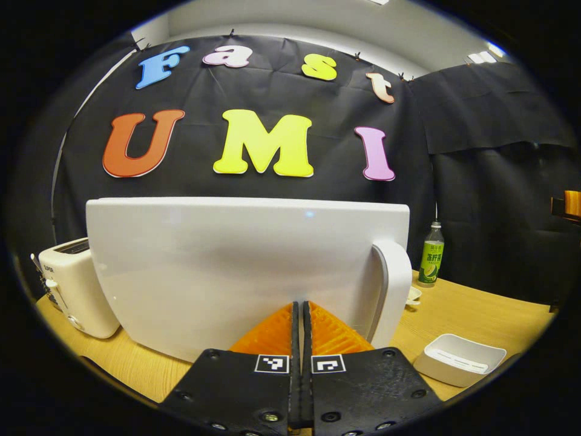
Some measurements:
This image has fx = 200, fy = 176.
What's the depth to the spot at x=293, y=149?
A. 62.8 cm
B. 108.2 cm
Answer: A
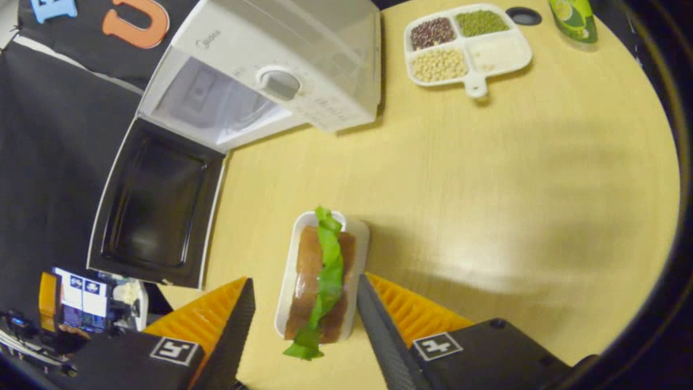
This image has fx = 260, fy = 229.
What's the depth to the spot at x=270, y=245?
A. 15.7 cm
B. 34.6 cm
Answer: B
